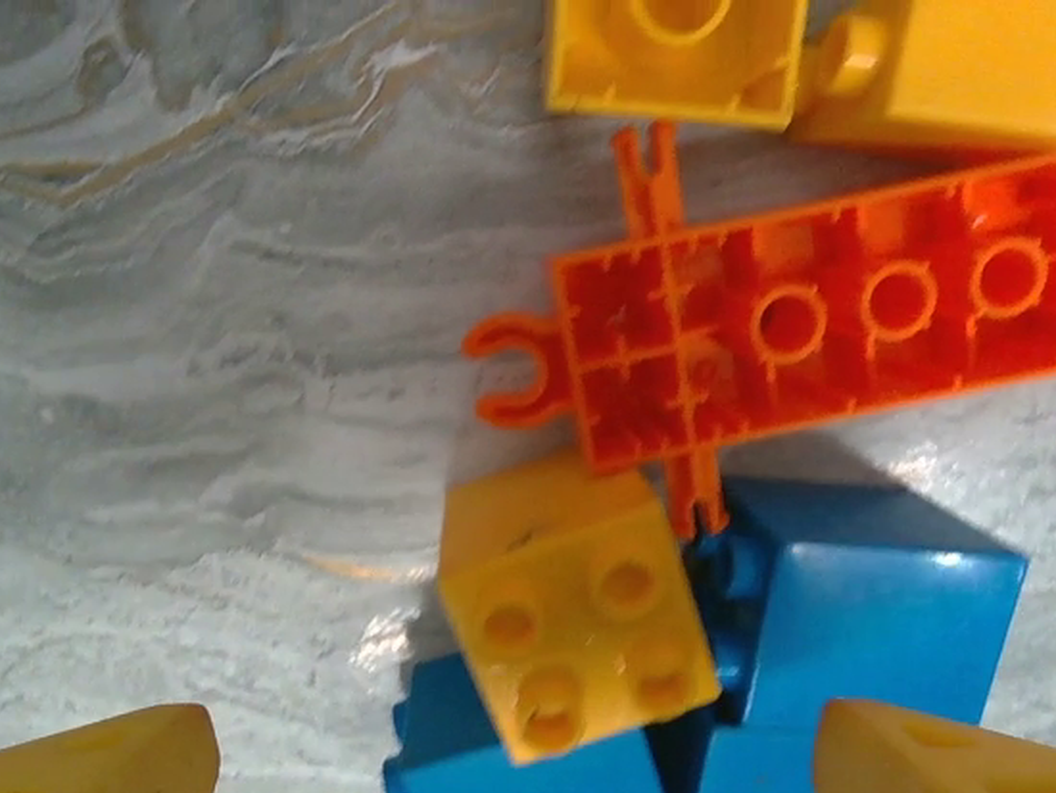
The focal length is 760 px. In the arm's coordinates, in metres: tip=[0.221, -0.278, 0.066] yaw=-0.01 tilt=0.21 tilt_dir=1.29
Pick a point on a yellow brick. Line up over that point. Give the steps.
Yellow brick: pixel (565, 596)
Spot straight below the gripper: (506, 695)
Gap right in the picture ≈ 0.008 m
Gap up in the picture ≈ 0.015 m
Picture right, in the arm's axes = (cos(yaw), sin(yaw)) = (cos(-0.01), sin(-0.01)) = (1.000, -0.010)
Picture up, in the arm's axes = (-sin(yaw), cos(yaw)) = (0.010, 1.000)
Move = gap right * picture right + gap up * picture up = 0.008 * (1.000, -0.010) + 0.015 * (0.010, 1.000) = (0.008, 0.015) m
New position = tip + move = (0.221, -0.278) + (0.008, 0.015) = (0.229, -0.263) m
Length of the move = sqrt(0.008^2 + 0.015^2) = 0.017 m
Lined up before moving (within 0.02 m)? 0.017 < 0.02, so yes
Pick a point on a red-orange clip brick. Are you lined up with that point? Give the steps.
Red-orange clip brick: pixel (805, 315)
Spot straight below the gripper: (506, 695)
Gap right in the picture ≈ 0.043 m
Gap up in the picture ≈ 0.050 m
Picture right, in the arm's axes = (cos(yaw), sin(yaw)) = (cos(-0.01), sin(-0.01)) = (1.000, -0.010)
Picture up, in the arm's axes = (-sin(yaw), cos(yaw)) = (0.010, 1.000)
Move = gap right * picture right + gap up * picture up = 0.043 * (1.000, -0.010) + 0.050 * (0.010, 1.000) = (0.043, 0.050) m
New position = tip + move = (0.221, -0.278) + (0.043, 0.050) = (0.264, -0.228) m
Length of the move = sqrt(0.043^2 + 0.050^2) = 0.066 m
Lined up (within 0.02 m)? 0.066 >= 0.02, so no
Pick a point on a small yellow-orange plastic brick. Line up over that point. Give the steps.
Small yellow-orange plastic brick: pixel (648, 58)
Spot straight below the gripper: (506, 695)
Gap right in the picture ≈ 0.019 m
Gap up in the picture ≈ 0.084 m
Picture right, in the arm's axes = (cos(yaw), sin(yaw)) = (cos(-0.01), sin(-0.01)) = (1.000, -0.010)
Picture up, in the arm's axes = (-sin(yaw), cos(yaw)) = (0.010, 1.000)
Move = gap right * picture right + gap up * picture up = 0.019 * (1.000, -0.010) + 0.084 * (0.010, 1.000) = (0.020, 0.084) m
New position = tip + move = (0.221, -0.278) + (0.020, 0.084) = (0.241, -0.194) m
Length of the move = sqrt(0.020^2 + 0.084^2) = 0.086 m
Lined up before moving (within 0.02 m)? 0.086 >= 0.02, so no
